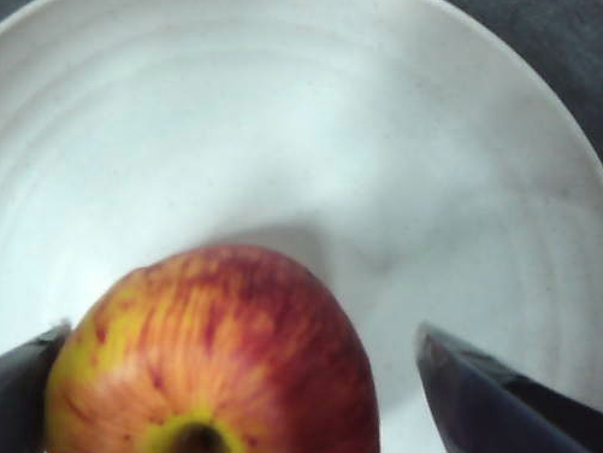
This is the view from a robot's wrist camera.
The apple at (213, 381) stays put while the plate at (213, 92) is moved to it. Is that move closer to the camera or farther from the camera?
closer
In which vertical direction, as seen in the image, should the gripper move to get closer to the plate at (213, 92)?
up
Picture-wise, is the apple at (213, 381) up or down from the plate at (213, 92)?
down
